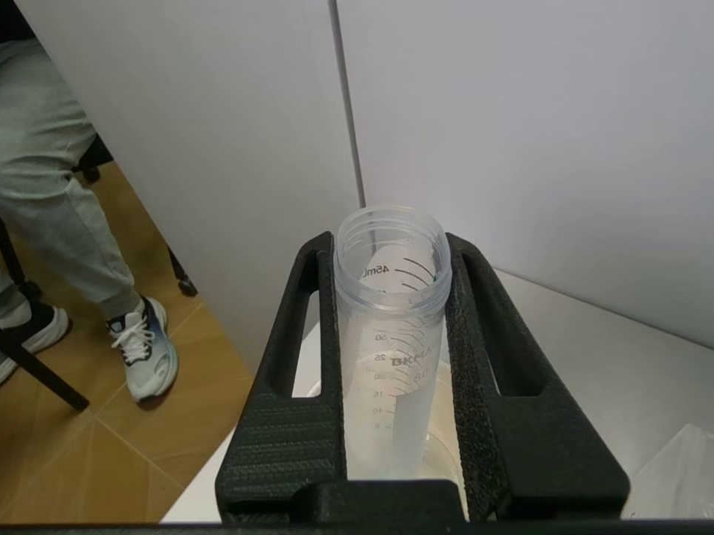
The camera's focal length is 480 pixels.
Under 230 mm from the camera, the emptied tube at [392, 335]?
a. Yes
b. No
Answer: a
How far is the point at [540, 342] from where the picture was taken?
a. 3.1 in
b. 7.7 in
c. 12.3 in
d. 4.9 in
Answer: c
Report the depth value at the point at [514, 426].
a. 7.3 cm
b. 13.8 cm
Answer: a
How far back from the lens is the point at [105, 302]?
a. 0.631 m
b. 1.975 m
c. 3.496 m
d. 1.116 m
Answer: d
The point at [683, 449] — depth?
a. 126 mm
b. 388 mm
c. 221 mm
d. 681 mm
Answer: c
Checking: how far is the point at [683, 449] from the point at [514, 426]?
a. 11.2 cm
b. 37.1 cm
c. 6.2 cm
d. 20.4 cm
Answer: d
